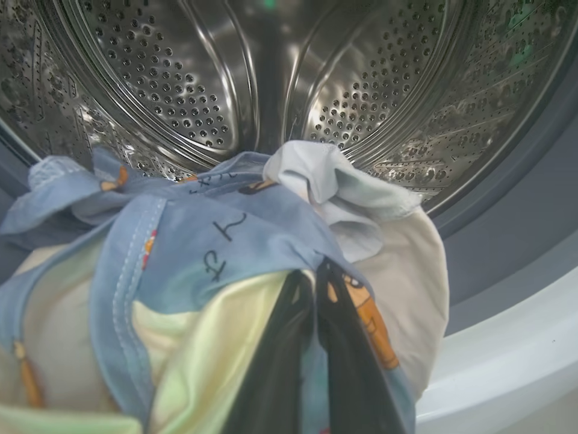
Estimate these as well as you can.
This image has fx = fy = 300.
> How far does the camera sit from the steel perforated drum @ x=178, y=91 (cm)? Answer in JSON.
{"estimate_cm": 42.2}
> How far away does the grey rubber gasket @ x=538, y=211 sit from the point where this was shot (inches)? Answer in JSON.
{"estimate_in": 5.7}
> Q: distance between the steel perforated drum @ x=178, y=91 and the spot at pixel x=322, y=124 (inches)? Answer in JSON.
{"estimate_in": 8.1}
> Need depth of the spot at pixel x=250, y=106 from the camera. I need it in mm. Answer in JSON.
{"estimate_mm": 422}
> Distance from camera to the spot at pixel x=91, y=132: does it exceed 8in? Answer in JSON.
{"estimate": true}
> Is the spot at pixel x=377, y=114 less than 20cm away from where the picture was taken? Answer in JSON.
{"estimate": false}
